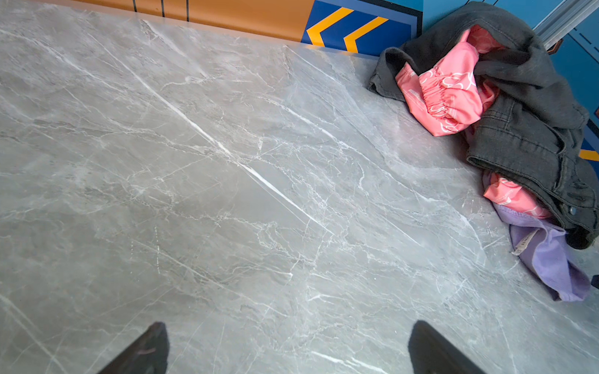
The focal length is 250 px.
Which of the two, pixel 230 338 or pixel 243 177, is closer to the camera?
pixel 230 338

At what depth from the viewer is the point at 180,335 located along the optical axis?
19.5 centimetres

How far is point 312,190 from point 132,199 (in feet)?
0.624

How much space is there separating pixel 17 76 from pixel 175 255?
0.240 m

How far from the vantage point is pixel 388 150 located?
0.395 m

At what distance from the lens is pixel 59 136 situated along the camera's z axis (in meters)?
0.235

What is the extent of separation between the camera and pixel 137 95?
28.6 cm

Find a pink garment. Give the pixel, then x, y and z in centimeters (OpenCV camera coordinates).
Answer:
[445,91], at (23.8, -14.5, 41.9)

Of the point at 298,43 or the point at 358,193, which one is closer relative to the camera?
the point at 358,193

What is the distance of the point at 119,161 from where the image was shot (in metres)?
0.243

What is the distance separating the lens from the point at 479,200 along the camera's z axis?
0.415 metres

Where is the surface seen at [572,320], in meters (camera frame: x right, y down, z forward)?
(0.387, 0.178, 0.360)

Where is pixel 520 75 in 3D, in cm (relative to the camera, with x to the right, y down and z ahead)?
(31.6, -14.8, 36.9)

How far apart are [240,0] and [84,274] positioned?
0.412 m

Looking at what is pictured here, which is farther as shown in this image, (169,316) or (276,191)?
(276,191)

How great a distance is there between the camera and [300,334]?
22.7 cm

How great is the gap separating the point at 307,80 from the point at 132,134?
10.41 inches

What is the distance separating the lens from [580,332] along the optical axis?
1.166ft
